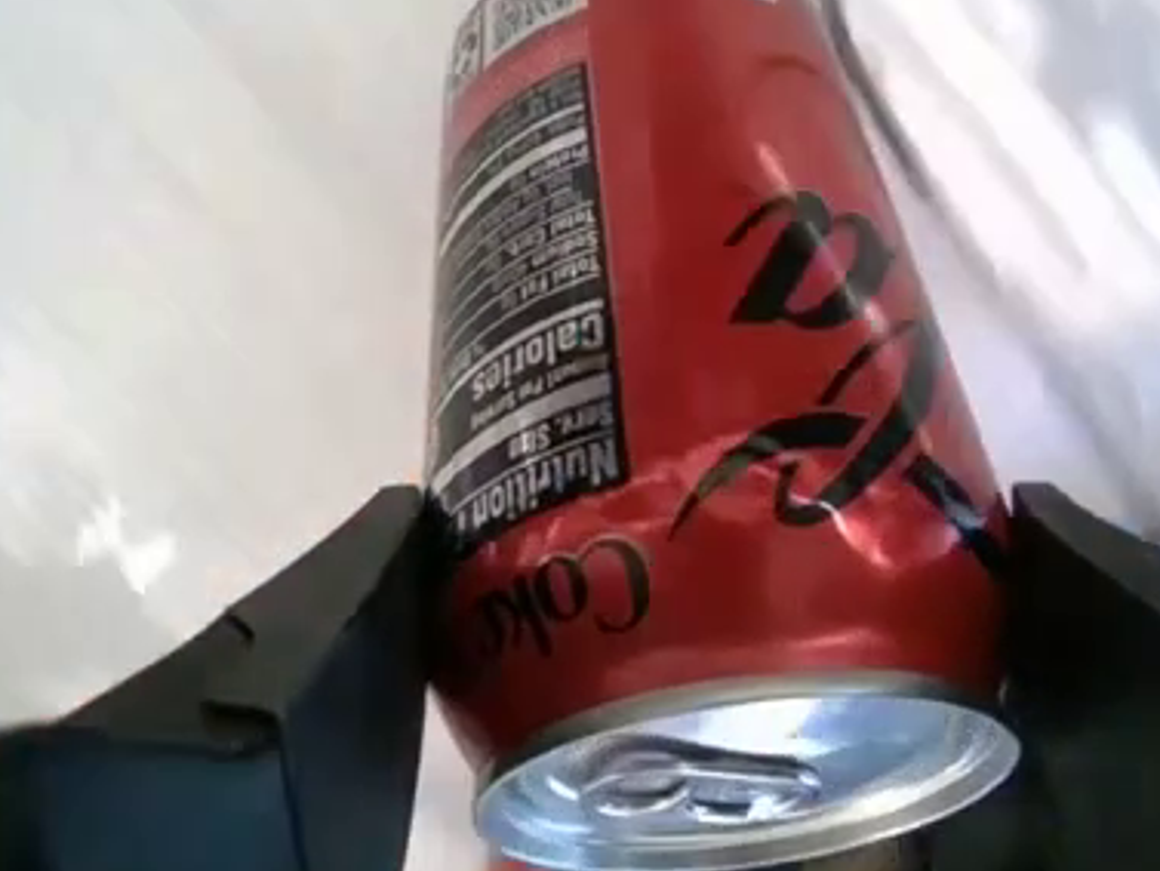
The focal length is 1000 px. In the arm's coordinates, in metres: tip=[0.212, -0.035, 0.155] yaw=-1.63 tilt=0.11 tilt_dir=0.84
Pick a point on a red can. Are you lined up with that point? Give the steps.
Red can: pixel (696, 444)
Where the gripper would land: (740, 545)
Offset right in the picture: about -0.005 m
Offset up in the picture: about 0.017 m
Picture right, in the arm's axes = (cos(yaw), sin(yaw)) = (cos(-1.63), sin(-1.63)) = (-0.059, -0.998)
Picture up, in the arm's axes = (-sin(yaw), cos(yaw)) = (0.998, -0.059)
Move = offset right * picture right + offset up * picture up = -0.005 * (-0.059, -0.998) + 0.017 * (0.998, -0.059) = (0.017, 0.004) m
Target = tip + move = (0.212, -0.035) + (0.017, 0.004) = (0.229, -0.031) m
Distance to move = sqrt(0.017^2 + 0.004^2) = 0.017 m
Lined up (within 0.02 m)? 0.017 < 0.02, so yes
